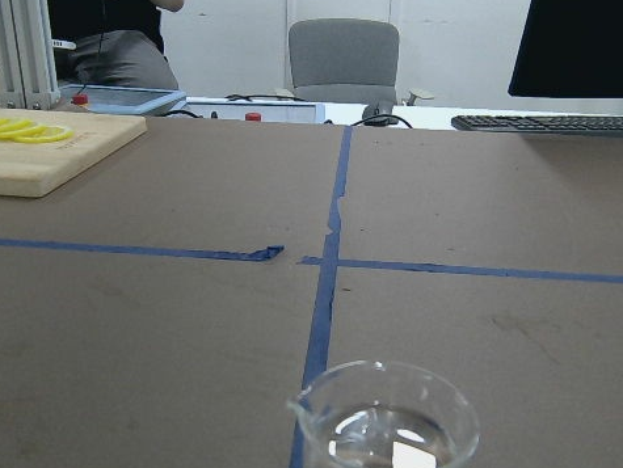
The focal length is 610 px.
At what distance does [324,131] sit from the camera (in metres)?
0.73

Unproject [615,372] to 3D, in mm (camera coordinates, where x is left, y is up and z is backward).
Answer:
(-148, -68, -295)

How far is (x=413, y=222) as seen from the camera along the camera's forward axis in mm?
469

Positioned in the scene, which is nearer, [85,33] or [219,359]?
[219,359]

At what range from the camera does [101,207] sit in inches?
18.78

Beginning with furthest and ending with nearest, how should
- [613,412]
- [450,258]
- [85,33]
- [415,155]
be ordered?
1. [85,33]
2. [415,155]
3. [450,258]
4. [613,412]

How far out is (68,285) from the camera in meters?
0.36

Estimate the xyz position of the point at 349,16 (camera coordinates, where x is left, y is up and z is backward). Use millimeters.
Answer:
(-157, 901, -2524)

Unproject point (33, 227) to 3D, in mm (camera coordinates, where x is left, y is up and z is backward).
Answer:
(200, 5, -437)

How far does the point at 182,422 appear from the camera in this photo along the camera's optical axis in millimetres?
252

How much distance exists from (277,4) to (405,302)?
238.8cm

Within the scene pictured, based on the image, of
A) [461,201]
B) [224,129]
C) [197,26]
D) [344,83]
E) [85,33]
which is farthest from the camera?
[197,26]

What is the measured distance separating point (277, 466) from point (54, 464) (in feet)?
0.28

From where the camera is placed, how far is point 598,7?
761mm

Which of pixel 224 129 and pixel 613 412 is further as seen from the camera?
pixel 224 129

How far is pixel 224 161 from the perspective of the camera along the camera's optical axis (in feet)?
1.98

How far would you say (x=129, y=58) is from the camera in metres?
1.60

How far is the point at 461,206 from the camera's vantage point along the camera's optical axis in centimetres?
50.7

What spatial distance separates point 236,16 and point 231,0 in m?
0.06

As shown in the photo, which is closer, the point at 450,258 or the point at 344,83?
the point at 450,258

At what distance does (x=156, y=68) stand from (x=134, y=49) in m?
0.10

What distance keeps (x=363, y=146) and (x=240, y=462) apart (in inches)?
19.29

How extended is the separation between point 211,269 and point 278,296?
5.5 centimetres
